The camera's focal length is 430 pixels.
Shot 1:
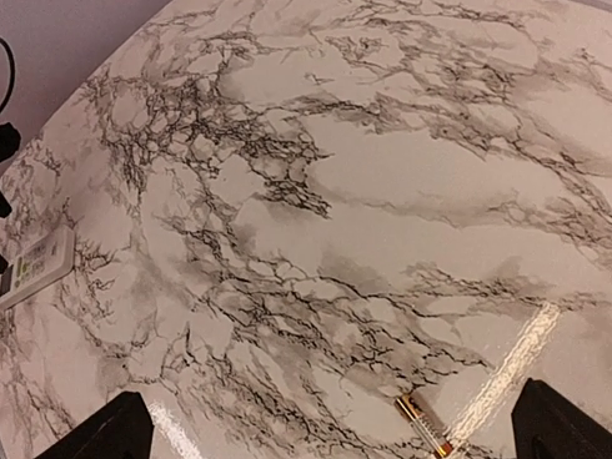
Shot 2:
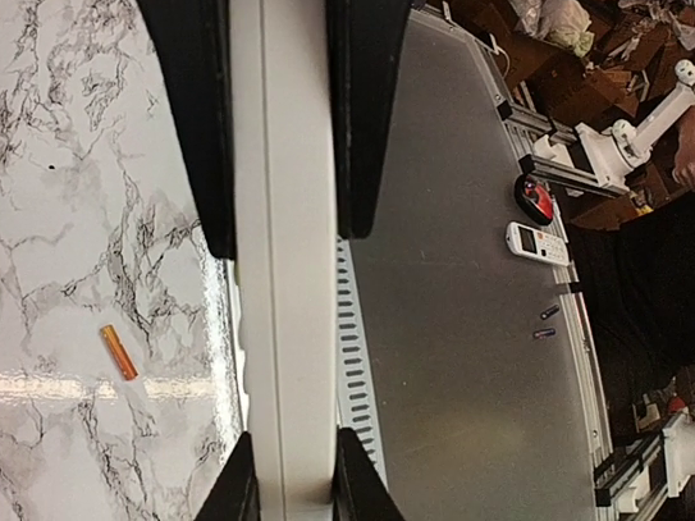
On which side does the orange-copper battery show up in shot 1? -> right
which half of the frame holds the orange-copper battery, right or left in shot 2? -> left
